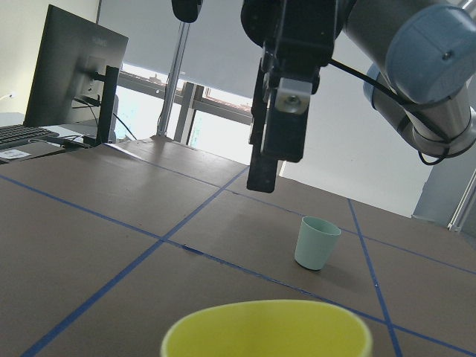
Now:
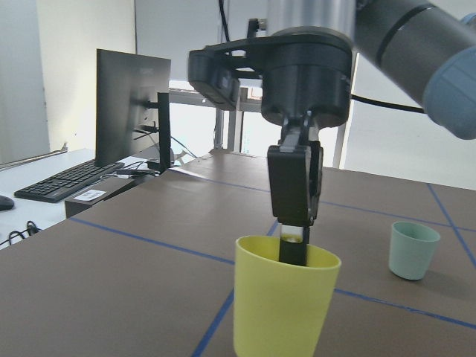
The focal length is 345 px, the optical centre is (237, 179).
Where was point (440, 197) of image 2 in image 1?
[356, 211]
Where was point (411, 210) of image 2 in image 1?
[327, 217]
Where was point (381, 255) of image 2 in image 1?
[290, 247]
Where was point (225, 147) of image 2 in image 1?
[170, 137]
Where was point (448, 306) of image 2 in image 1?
[336, 293]
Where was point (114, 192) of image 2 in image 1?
[40, 155]
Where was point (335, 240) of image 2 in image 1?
[251, 229]
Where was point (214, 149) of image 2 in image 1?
[156, 135]
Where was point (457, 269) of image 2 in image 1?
[353, 267]
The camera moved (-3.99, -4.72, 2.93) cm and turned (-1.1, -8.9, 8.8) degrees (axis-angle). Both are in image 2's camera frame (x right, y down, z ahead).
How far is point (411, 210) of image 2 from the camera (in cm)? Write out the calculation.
In image 1: (327, 217)
Lens distortion: small
Without the rotation = (327, 217) rotated by (1.1, 8.9, -8.8) degrees = (391, 193)
Parallax in x = 391 - 411 = -20 px
Pixels from centre = 391 - 237 = 154 px
Depth = (focal length × move right - pixels from centre × move ahead) / parallax = (345 × (-3.99) - 154 × 2.93) / (-20) = (-1376.55 - 451.22) / (-20) = -1827.77 / (-20) = 91.4 cm
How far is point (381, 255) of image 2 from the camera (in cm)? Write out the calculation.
In image 1: (290, 247)
Lens distortion: small
Without the rotation = (290, 247) rotated by (1.1, 8.9, -8.8) degrees = (356, 229)
Parallax in y = 229 - 255 = -26 px
Pixels from centre = 229 - 179 = 50 px
Depth = (focal length × move down - pixels from centre × move ahead) / parallax = (345 × (-4.72) - 50 × 2.93) / (-26) = (-1628.4 - 146.5) / (-26) = -1774.9 / (-26) = 68.3 cm
